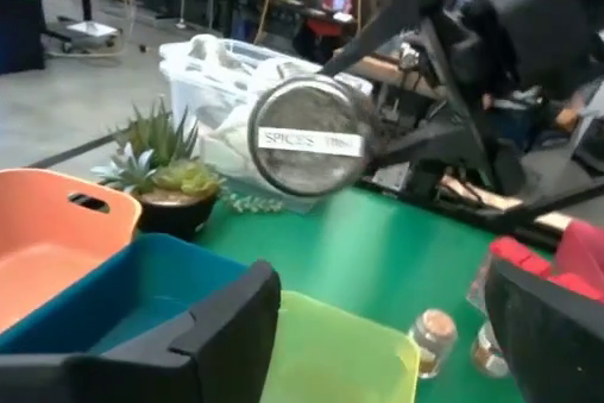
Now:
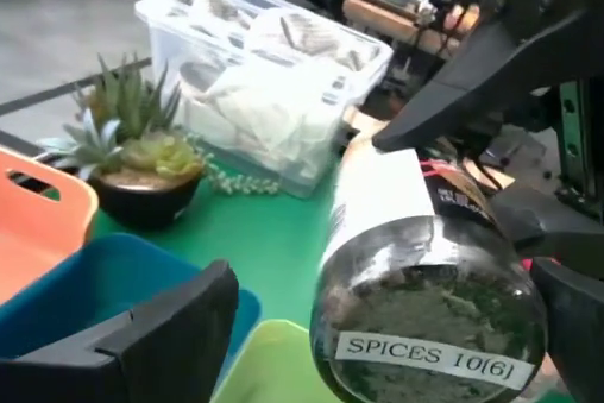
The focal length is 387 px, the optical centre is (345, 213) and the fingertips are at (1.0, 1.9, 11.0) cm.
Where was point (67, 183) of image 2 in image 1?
[115, 197]
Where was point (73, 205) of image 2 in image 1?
[120, 214]
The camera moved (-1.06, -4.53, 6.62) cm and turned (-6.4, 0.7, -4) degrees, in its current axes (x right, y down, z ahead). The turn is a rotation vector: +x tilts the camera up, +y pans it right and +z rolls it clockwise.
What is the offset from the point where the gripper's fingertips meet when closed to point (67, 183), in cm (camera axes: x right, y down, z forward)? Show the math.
Same point in image 1: (115, 197)
Lens distortion: small
Corrected for the turn = (115, 197) rotated by (6.4, -0.7, 4) degrees = (109, 136)
Parallax in y = 136 - 183 = -47 px
Pixels from centre = 136 - 213 = -77 px
Depth = (focal length × move down - pixels from centre × move ahead) / parallax = (387 × (-4.53) - (-77) × 6.62) / (-47) = (-1753.11 - (-509.74)) / (-47) = -1243.37 / (-47) = 26.5 cm
Right of the camera ≈ -19.4 cm
Down from the camera ≈ -2.1 cm
Offset = (right, down, depth) - fingertips = (-19.4, -2.1, 26.5) - (1.0, 1.9, 11.0) = (-20.4, -4.0, 15.5) cm
Between the fingers? no
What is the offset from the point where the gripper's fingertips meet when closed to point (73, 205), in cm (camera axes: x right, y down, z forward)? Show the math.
Same point in image 1: (120, 214)
Lens distortion: small
Corrected for the turn = (120, 214) rotated by (6.4, -0.7, 4) degrees = (114, 154)
Parallax in y = 154 - 205 = -51 px
Pixels from centre = 154 - 213 = -59 px
Depth = (focal length × move down - pixels from centre × move ahead) / parallax = (387 × (-4.53) - (-59) × 6.62) / (-51) = (-1753.11 - (-390.58)) / (-51) = -1362.53 / (-51) = 26.7 cm
Right of the camera ≈ -19.1 cm
Down from the camera ≈ -0.6 cm
Offset = (right, down, depth) - fingertips = (-19.1, -0.6, 26.7) - (1.0, 1.9, 11.0) = (-20.1, -2.5, 15.7) cm
Between the fingers? no
